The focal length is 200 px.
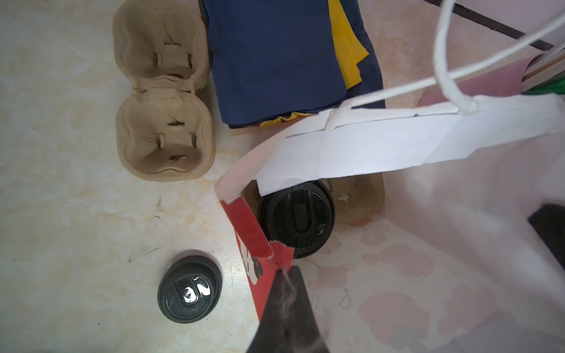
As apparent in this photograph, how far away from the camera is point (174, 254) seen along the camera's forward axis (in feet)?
1.025

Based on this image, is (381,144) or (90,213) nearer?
(381,144)

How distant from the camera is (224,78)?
0.896ft

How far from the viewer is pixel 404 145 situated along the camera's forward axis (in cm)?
11.7

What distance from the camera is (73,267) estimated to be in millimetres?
286

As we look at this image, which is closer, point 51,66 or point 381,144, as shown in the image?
point 381,144

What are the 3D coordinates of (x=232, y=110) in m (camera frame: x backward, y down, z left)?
(-0.270, -0.074, 0.072)

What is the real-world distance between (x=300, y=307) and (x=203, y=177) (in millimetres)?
289

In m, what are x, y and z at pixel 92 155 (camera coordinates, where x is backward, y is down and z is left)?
(-0.289, -0.017, 0.284)

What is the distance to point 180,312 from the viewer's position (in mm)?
289

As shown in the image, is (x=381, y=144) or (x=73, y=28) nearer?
(x=381, y=144)

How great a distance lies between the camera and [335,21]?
31.2 cm

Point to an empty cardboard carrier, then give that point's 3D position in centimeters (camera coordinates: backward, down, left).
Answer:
(165, 91), at (-24.7, -8.9, 15.1)

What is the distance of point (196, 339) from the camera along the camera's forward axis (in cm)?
32.0

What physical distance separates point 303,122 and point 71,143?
0.368 m

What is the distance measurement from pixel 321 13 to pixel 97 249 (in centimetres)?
47.5

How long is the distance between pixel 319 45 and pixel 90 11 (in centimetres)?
34.0

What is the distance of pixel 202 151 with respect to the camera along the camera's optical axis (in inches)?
10.28
